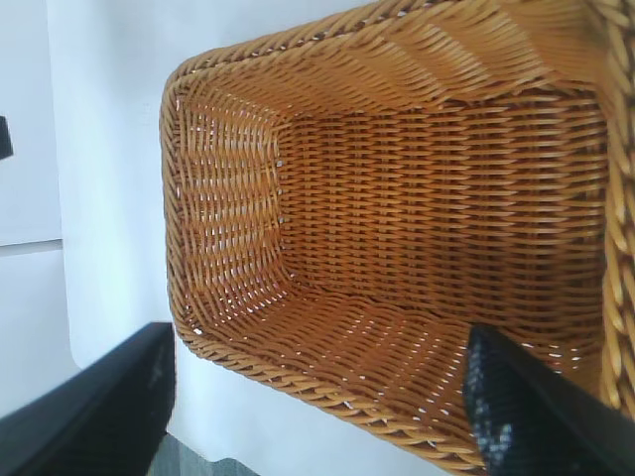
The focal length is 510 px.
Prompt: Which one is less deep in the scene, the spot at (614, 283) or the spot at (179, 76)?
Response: the spot at (614, 283)

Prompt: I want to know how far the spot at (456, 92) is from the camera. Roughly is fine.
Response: It's 10 inches away.

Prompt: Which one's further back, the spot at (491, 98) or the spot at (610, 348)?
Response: The spot at (491, 98) lies farther out.

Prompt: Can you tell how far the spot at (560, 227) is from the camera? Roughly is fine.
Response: Estimated at 9 inches.

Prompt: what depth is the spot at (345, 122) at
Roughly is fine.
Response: Approximately 12 inches.

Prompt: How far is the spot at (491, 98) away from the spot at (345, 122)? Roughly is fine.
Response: Estimated: 4 inches.

